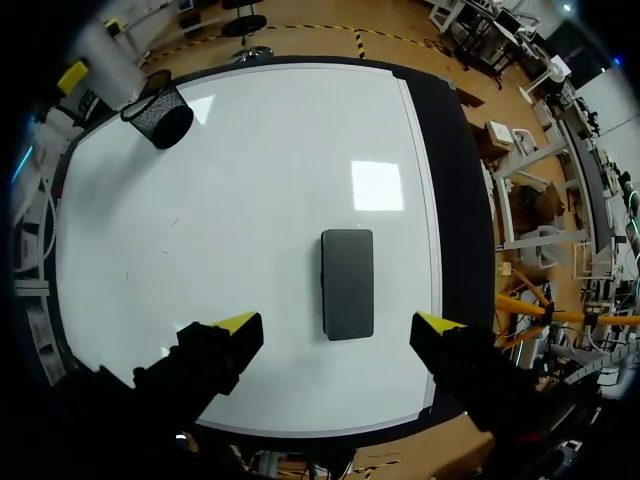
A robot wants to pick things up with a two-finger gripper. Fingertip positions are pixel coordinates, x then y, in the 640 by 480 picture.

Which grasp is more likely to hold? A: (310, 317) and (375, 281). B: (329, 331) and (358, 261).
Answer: A

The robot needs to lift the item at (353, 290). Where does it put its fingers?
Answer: [[302, 279], [382, 281]]

